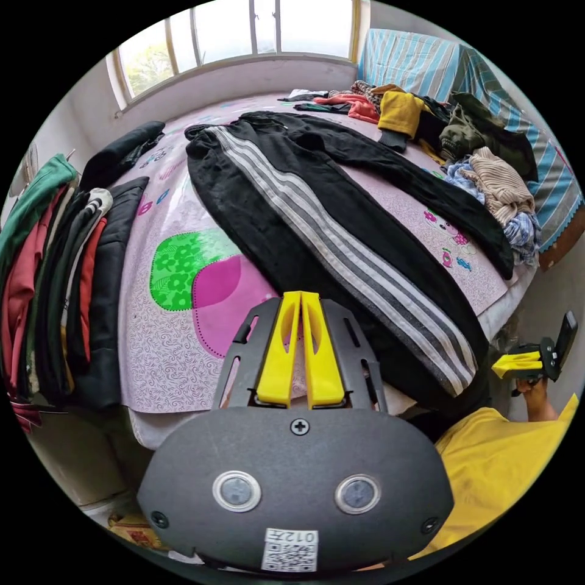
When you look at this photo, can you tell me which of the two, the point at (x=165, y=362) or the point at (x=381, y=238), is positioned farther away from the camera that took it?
The point at (x=381, y=238).
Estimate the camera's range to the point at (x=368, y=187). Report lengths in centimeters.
24.8 cm.
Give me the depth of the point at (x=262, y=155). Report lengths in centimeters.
25.7 cm.
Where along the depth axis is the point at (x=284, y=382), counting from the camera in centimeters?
6.7 cm.
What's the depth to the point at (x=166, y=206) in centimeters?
22.6 cm.
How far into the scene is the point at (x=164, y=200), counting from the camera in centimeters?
23.5 cm.
